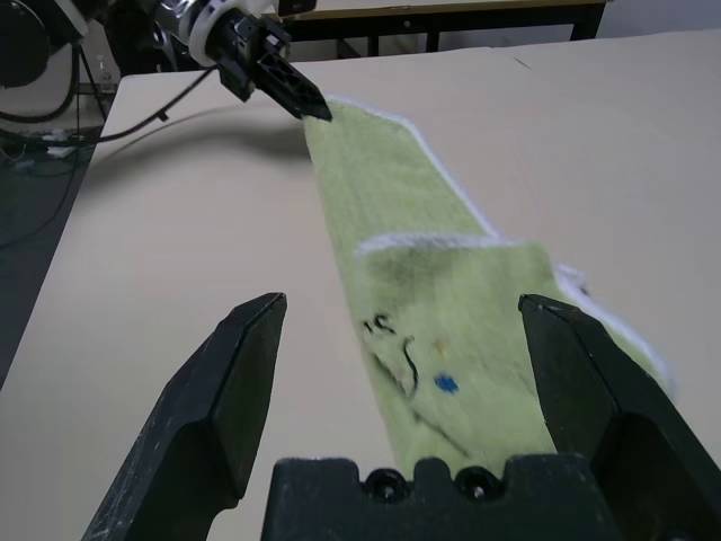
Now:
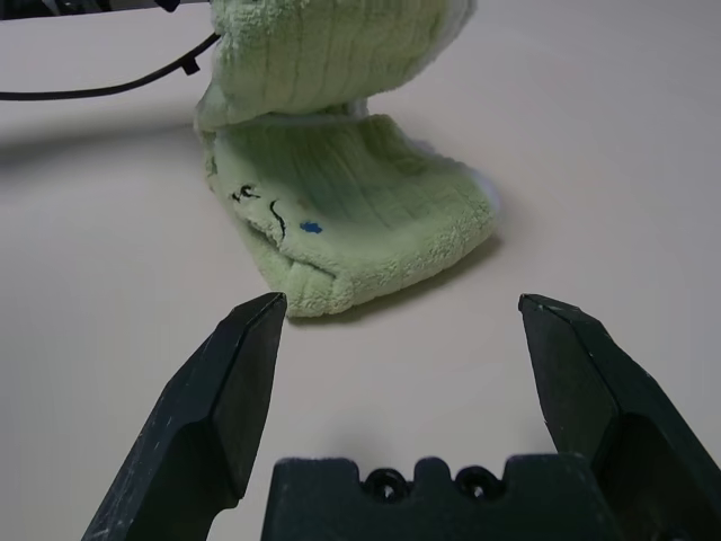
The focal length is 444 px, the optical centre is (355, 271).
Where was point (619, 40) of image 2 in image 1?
out of view
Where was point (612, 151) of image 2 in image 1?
[718, 258]
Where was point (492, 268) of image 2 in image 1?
hidden
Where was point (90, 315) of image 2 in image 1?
hidden
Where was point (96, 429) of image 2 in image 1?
hidden
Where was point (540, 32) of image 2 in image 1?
[636, 113]
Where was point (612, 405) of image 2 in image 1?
on the gripper
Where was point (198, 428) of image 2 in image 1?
on the gripper
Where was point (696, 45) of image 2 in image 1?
out of view
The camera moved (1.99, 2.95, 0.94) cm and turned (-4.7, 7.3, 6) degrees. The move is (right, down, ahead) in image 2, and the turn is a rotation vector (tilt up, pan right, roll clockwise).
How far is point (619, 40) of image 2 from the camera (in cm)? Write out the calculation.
Same point in image 1: out of view, so can't triangulate
Depth ≈ 53.9 cm
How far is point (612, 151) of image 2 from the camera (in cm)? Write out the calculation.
Same point in image 1: (718, 258)
Lens distortion: small
With the camera's turn undone = (718, 258) rotated by (4.7, -7.3, -6) degrees = (630, 192)
Disparity in y = 192 − 151 = 41 px
Pixels from centre = 192 − 271 = -79 px
Depth = (focal length × move down − pixels from centre × move ahead) / disparity = (444 × 2.95 − (-79) × 0.94) / 41 = (1309.8 − (-74.26)) / 41 = 1384.06 / 41 = 33.8 cm
